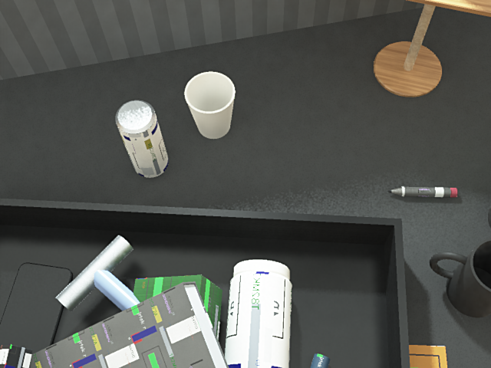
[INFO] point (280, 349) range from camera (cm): 70.0
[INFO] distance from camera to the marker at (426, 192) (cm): 85.3
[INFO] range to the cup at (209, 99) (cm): 91.0
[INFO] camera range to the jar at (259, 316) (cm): 70.8
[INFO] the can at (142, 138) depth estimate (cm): 78.5
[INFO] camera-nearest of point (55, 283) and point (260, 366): point (260, 366)
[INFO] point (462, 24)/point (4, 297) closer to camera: point (4, 297)
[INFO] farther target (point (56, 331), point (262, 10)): point (262, 10)
